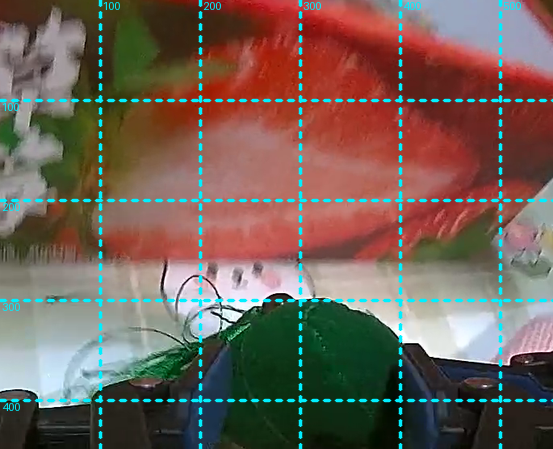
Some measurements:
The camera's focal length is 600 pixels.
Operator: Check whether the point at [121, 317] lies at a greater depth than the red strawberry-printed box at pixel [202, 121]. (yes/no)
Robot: Yes
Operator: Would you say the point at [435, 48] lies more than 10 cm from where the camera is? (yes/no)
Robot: Yes
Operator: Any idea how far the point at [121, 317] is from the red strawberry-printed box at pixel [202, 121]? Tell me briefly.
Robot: About 8.2 cm.
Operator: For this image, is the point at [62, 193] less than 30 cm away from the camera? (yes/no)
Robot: Yes
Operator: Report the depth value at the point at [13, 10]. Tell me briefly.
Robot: Roughly 12.5 cm.
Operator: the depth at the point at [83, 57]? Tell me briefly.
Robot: Approximately 14.2 cm.
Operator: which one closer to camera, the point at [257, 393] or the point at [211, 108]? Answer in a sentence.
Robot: Pretty sure it's the point at [257, 393].
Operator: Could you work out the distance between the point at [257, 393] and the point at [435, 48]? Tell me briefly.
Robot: 11.3 cm or so.
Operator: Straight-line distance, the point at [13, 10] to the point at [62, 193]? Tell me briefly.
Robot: 6.9 cm
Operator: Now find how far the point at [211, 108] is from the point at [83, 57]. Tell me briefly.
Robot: About 4.2 cm.
